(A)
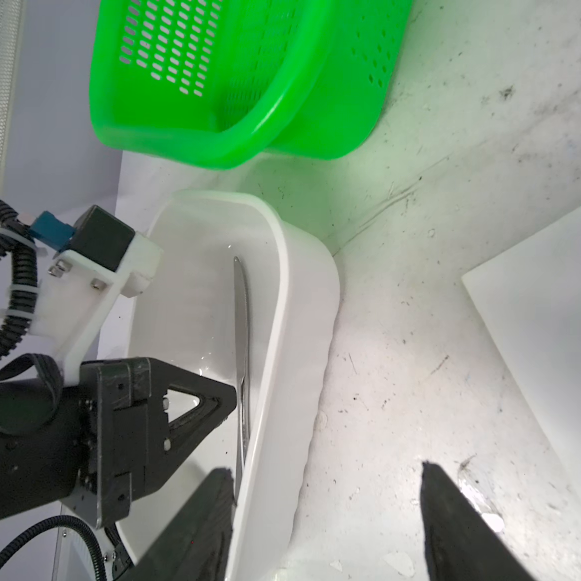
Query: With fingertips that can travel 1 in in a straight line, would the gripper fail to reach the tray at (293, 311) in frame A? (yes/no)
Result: yes
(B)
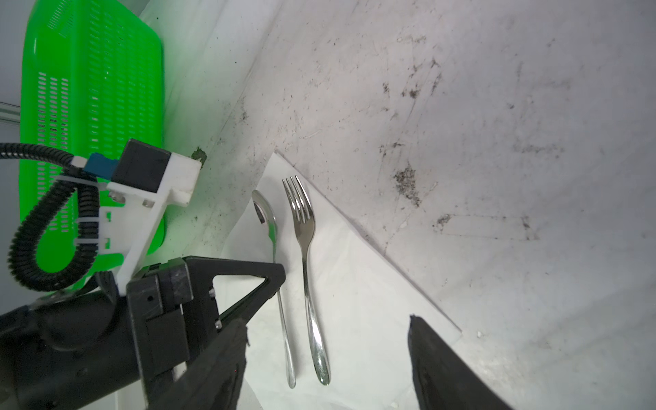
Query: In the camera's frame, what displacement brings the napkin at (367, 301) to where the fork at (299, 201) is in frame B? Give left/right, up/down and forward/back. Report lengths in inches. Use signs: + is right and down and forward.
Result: [-2.2, -2.8, +1.4]
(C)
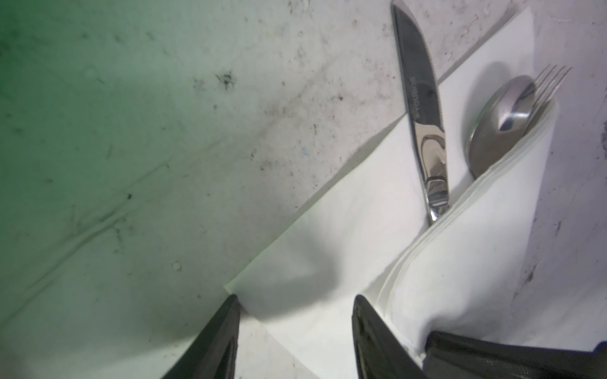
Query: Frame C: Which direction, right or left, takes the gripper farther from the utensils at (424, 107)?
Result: left
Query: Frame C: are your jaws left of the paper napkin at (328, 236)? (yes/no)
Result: yes
